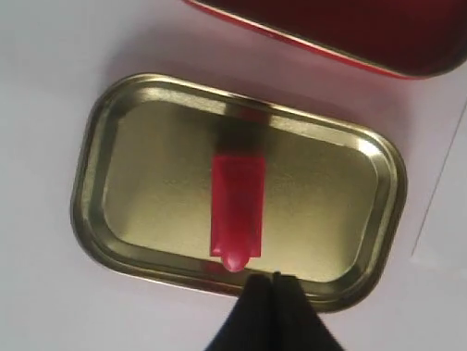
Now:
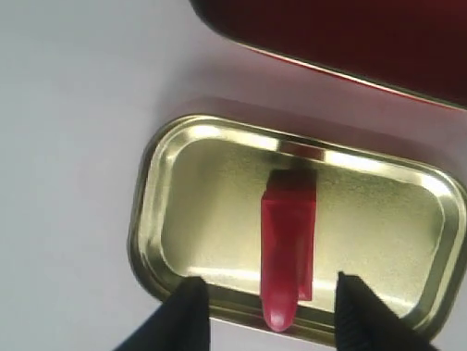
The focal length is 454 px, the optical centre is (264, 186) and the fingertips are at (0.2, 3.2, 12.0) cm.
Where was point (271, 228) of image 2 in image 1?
[222, 190]
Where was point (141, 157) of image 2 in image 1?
[87, 119]
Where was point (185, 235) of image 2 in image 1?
[130, 199]
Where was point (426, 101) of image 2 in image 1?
[364, 64]
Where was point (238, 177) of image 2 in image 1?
[186, 140]
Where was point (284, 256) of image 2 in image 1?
[235, 216]
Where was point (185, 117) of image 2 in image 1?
[136, 75]
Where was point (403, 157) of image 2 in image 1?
[341, 120]
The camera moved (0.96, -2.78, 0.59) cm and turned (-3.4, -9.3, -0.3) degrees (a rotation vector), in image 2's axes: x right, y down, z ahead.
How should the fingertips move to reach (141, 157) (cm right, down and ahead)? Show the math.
In image 1: (87, 119)
Lens distortion: small
Corrected for the turn = (87, 119) rotated by (3.4, 9.3, 0.3) degrees = (167, 94)
Parallax in y = 94 - 157 = -63 px
Pixels from centre = 94 - 186 = -92 px
Depth = (focal length * move down - pixels from centre * move ahead) / parallax = (454 * (-2.78) - (-92) * 0.59) / (-63) = (-1262.12 - (-54.28)) / (-63) = -1207.84 / (-63) = 19.2 cm
Right of the camera = (x - centre x) * depth / focal length = (141 - 264) * 19.2 / 454 = -5.2 cm
Down from the camera = (y - centre y) * depth / focal length = (157 - 186) * 19.2 / 454 = -1.2 cm
From the fingertips = (right, down, depth) - fingertips = (-5.2, -1.2, 19.2) - (0.2, 3.2, 12.0) = (-5.4, -4.4, 7.2) cm
Between the fingers? no
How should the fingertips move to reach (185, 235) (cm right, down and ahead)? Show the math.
In image 1: (130, 199)
Lens distortion: small
Corrected for the turn = (130, 199) rotated by (3.4, 9.3, 0.3) degrees = (207, 172)
Parallax in y = 172 - 235 = -63 px
Pixels from centre = 172 - 186 = -14 px
Depth = (focal length * move down - pixels from centre * move ahead) / parallax = (454 * (-2.78) - (-14) * 0.59) / (-63) = (-1262.12 - (-8.26)) / (-63) = -1253.86 / (-63) = 19.9 cm
Right of the camera = (x - centre x) * depth / focal length = (185 - 264) * 19.9 / 454 = -3.5 cm
Down from the camera = (y - centre y) * depth / focal length = (235 - 186) * 19.9 / 454 = 2.1 cm
From the fingertips = (right, down, depth) - fingertips = (-3.5, 2.1, 19.9) - (0.2, 3.2, 12.0) = (-3.7, -1.1, 7.9) cm
Between the fingers? no
